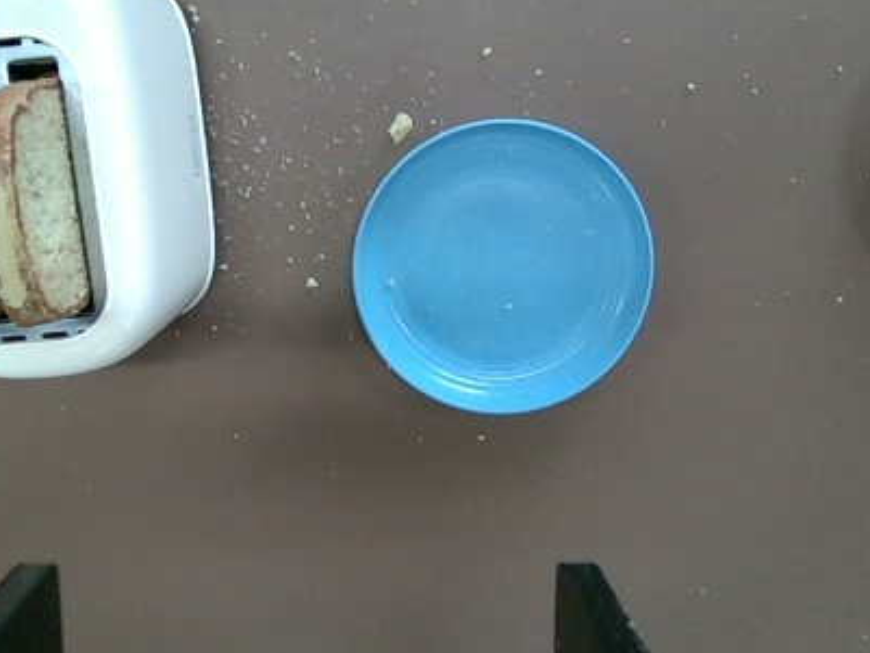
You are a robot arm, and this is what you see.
which way does the white toaster need to move to get to the blue plate at [500, 267]? left or right?
Answer: right
To steer the gripper away from the white toaster, which vertical direction in the image is correct?
Answer: down
So the gripper's too far from the blue plate at [500, 267] — which way should it move in the image, up or down?
Answer: up
